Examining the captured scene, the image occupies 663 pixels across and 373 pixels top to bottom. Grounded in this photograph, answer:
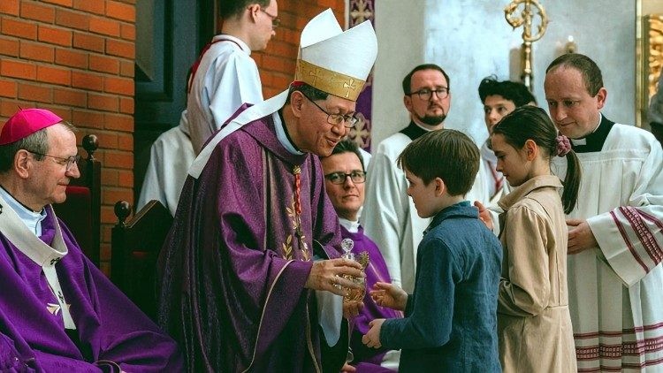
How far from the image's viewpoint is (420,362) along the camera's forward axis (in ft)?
13.3

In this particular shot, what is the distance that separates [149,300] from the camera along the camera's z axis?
5.01 metres

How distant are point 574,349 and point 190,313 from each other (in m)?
1.49

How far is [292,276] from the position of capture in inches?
170

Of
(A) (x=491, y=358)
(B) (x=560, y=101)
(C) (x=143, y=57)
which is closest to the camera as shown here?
(A) (x=491, y=358)

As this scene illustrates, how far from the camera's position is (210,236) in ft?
14.3

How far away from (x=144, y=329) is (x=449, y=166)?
1.35 m

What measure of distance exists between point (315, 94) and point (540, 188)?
37.0 inches

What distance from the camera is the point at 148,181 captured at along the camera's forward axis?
237 inches

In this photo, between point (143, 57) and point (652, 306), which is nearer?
point (652, 306)

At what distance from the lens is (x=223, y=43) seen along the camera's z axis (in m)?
5.84

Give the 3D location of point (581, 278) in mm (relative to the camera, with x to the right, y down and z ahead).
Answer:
(1118, 414, 5316)

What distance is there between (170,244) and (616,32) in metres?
6.05

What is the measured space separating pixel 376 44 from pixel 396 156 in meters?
1.80

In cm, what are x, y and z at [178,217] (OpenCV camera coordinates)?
(-59, 12, 453)

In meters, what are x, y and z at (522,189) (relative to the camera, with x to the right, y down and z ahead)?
(0.74, 0.01, 4.59)

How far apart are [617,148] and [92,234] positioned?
2.40 meters

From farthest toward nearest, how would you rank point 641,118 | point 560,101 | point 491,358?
point 641,118 > point 560,101 > point 491,358

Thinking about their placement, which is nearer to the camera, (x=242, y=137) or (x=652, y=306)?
(x=242, y=137)

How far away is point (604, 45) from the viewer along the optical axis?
31.6ft

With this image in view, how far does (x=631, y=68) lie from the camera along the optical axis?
9.60 m

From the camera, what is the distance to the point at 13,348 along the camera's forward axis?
3.96 meters

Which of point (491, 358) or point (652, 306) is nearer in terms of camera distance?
point (491, 358)
